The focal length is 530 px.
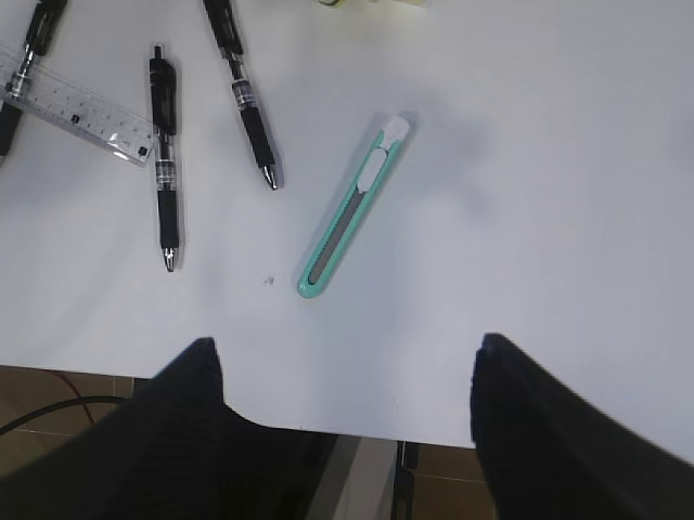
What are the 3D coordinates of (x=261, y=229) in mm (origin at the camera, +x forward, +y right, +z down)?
(351, -58, -7)

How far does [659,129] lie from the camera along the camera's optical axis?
0.31 metres

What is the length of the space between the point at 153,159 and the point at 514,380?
0.32 metres

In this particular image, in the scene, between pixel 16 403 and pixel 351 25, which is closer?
pixel 351 25

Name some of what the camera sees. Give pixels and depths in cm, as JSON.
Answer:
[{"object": "green utility knife", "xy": [355, 206], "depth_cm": 33.2}]

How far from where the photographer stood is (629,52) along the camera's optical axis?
0.32 meters

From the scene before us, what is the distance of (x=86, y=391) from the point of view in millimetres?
1269

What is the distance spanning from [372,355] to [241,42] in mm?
221

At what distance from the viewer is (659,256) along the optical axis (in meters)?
0.32

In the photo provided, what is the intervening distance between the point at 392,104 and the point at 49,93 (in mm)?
234

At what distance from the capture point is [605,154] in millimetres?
318

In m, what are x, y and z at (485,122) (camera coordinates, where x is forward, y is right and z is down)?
(0.328, 0.084, -0.072)

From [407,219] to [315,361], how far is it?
11.1cm

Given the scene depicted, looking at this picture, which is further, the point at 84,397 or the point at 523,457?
the point at 84,397

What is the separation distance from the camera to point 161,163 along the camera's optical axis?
0.35 meters

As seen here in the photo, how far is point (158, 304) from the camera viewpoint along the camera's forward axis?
0.36 metres

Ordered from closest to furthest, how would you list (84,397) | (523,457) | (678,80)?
(523,457), (678,80), (84,397)

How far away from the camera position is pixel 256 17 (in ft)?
1.14
